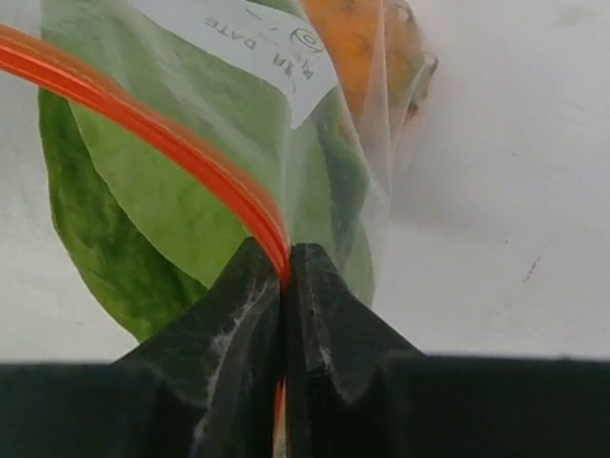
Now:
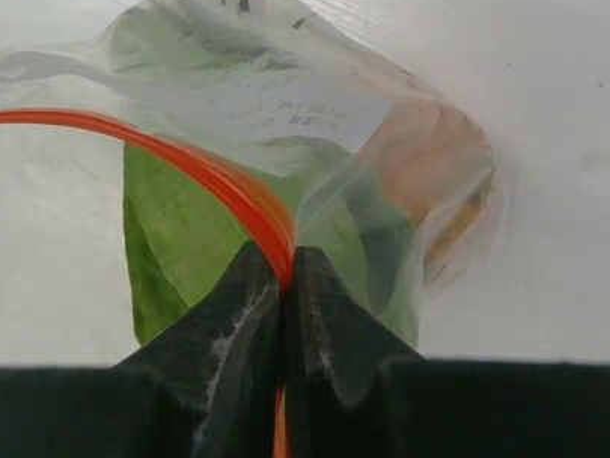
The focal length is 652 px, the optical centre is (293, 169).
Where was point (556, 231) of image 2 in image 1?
[539, 98]
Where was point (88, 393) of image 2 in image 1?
on the gripper
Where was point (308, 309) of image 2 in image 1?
on the gripper
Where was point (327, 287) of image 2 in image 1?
on the gripper
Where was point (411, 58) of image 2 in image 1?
out of view
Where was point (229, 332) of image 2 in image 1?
on the gripper
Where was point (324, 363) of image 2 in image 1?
on the gripper
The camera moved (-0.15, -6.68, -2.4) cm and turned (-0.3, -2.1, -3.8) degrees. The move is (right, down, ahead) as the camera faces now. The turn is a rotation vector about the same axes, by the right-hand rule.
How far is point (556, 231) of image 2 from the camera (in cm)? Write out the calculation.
In image 1: (539, 98)
Lens distortion: small
With the camera's turn undone = (539, 98) rotated by (0.3, 2.1, 3.8) degrees = (571, 111)
Shift in y = 111 - 231 = -120 px
Pixels from centre = 111 - 169 = -58 px
Depth = (focal length × move down - pixels from centre × move ahead) / shift = (652 × (-6.68) - (-58) × (-2.4)) / (-120) = (-4355.36 - 139.2) / (-120) = -4494.56 / (-120) = 37.5 cm
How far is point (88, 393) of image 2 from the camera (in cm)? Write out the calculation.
In image 1: it moves with the camera, so can't triangulate
Depth by eye ≈ 3.7 cm
